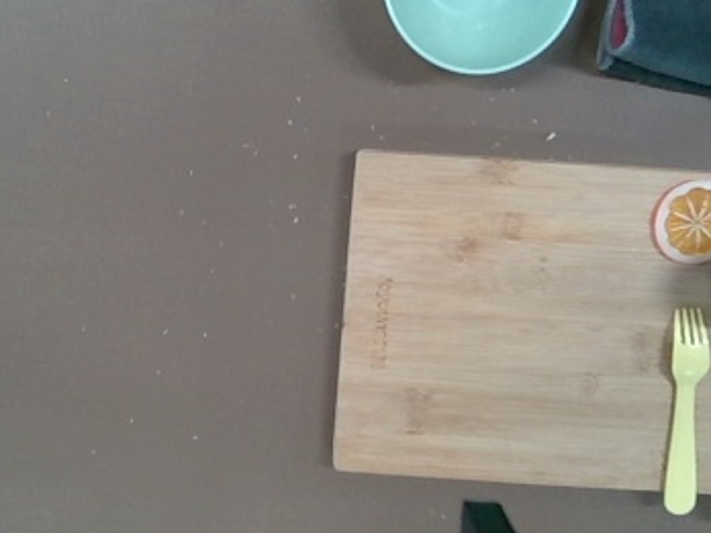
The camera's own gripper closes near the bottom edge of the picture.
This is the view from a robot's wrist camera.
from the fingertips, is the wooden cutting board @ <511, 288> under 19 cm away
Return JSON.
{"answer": false}
